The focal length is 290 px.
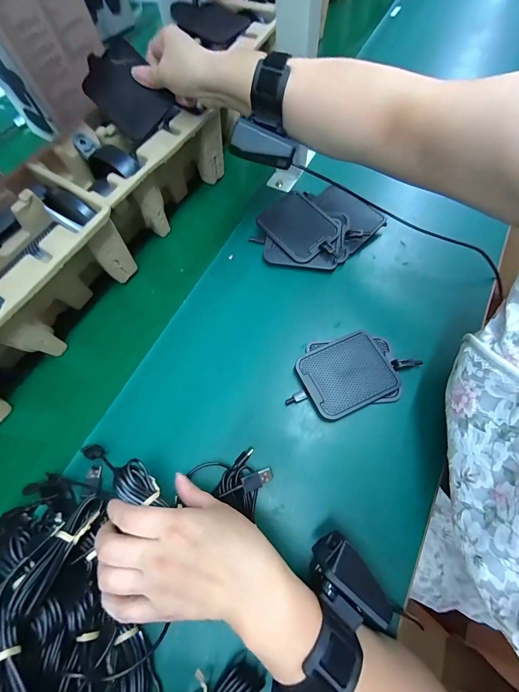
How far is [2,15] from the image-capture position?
1.230 feet

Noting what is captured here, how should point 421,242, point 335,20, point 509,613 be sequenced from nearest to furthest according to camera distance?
1. point 509,613
2. point 421,242
3. point 335,20

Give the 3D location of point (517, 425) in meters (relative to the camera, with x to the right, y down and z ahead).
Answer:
(0.174, 0.054, 0.198)

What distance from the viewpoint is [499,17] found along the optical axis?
618mm

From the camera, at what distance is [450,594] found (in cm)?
35.0

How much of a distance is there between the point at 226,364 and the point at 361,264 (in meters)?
0.235

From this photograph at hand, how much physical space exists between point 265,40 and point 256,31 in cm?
2.1

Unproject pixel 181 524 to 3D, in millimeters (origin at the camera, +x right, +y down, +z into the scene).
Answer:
(-57, 131, 214)

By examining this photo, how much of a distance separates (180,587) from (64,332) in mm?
346

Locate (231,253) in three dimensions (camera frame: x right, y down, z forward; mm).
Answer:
(-40, -130, 411)

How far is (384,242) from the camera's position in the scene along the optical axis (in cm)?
40.8

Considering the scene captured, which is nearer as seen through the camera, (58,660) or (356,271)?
(58,660)

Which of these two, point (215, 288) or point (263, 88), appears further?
point (215, 288)

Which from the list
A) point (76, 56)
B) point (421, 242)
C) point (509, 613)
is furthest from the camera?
point (76, 56)

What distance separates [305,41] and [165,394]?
46.0 centimetres

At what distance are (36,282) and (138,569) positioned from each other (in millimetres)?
271

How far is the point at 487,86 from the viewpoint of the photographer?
8.78 inches

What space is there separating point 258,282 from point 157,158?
19.4 centimetres

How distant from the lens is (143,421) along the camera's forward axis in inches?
13.97

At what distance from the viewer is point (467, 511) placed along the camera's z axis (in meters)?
0.220

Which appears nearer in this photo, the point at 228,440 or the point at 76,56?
the point at 228,440

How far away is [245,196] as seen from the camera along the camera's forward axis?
20.05 inches

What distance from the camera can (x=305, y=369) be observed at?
1.089 ft
